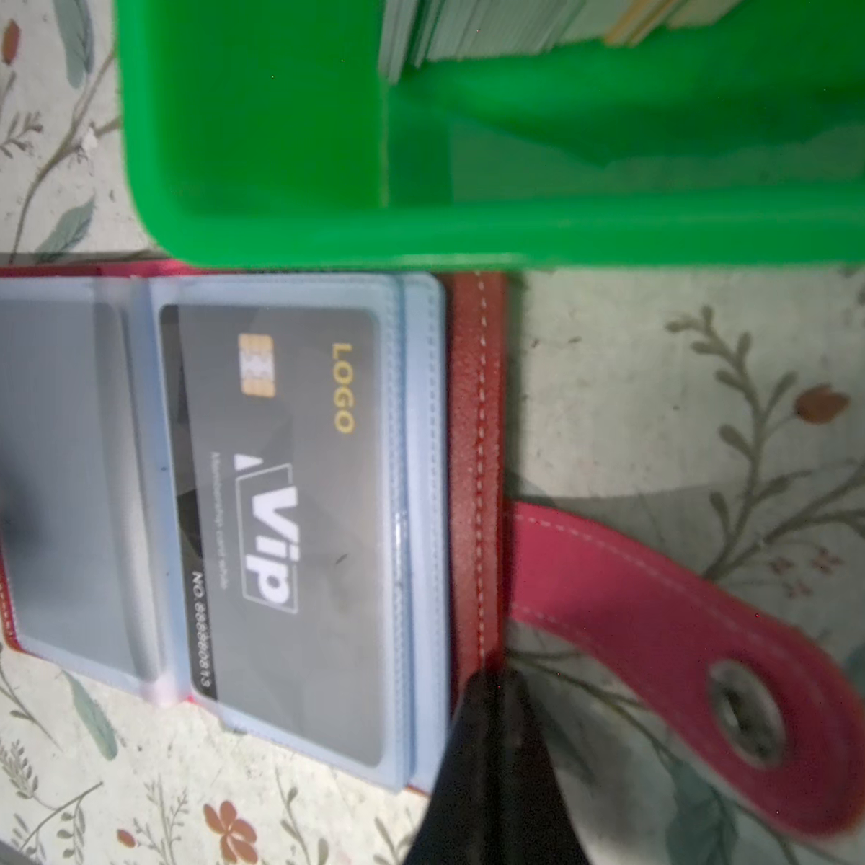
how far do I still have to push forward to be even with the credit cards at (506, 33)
2.8 centimetres

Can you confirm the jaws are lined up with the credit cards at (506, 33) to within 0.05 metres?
No

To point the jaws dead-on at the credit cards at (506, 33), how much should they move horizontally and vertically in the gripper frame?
Right 0.2 centimetres; up 10.4 centimetres

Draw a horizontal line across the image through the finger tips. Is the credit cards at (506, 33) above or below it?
Above

